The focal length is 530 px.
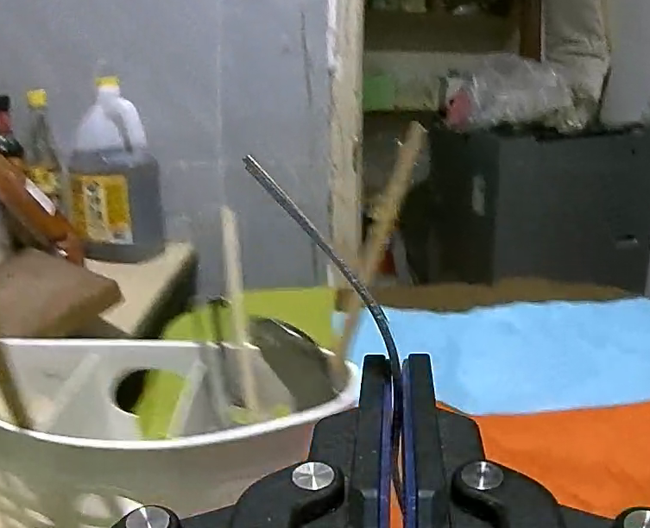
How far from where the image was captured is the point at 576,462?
0.30m

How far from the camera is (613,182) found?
115.5 centimetres

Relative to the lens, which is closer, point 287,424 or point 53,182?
point 287,424

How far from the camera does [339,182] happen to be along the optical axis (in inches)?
30.75

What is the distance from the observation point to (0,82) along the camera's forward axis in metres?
0.70

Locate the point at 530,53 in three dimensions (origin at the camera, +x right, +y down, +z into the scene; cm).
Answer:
(77.7, -81.1, 181.0)

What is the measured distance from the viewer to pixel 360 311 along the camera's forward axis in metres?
0.50

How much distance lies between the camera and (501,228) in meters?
1.16

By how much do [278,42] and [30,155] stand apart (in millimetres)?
427

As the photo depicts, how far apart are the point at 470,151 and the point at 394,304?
0.85 m

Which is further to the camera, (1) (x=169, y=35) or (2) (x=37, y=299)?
(1) (x=169, y=35)

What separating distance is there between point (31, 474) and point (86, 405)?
5.5 cm

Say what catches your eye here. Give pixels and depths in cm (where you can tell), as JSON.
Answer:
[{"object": "striped cloth", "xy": [602, 427], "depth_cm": 32.6}, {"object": "white utensil holder", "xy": [110, 455], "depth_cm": 16.0}, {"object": "fork", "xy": [317, 239]}]

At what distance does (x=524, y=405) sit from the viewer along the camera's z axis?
360mm

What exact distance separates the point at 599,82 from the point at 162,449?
1.63 meters

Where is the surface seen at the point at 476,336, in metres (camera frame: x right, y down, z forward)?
(0.132, 0.064, 0.449)

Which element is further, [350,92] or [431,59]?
[431,59]

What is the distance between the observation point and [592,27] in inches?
53.92
